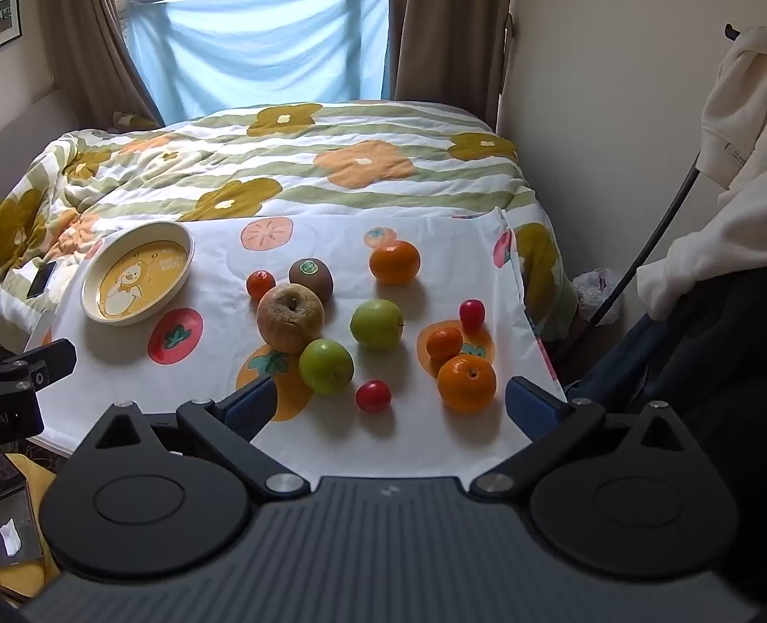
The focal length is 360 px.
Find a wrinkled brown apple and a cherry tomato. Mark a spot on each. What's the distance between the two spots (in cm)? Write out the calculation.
Wrinkled brown apple: at (288, 314), depth ≈ 34.5 cm
Cherry tomato: at (374, 397), depth ≈ 32.8 cm
Offset across the image ≈ 11.4 cm
Depth offset = 34.5 - 32.8 = 1.7 cm
Distance = sqrt(offset across the image^2 + depth offset^2) = sqrt(11.4^2 + 1.7^2) = 11.5 cm
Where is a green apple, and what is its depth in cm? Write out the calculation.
Position in the image: (326, 366)
Edges: (306, 346), (345, 385)
Apparent span = sqrt((345 - 306)^2 + (385 - 346)^2) = 55 px
Real span ≈ 5.3 cm
Depth = focal length * real span / apparent span = 360 * 5.3 / 55 = 34.7 cm
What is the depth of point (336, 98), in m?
1.547
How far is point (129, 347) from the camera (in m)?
0.368
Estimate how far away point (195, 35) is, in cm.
117.4
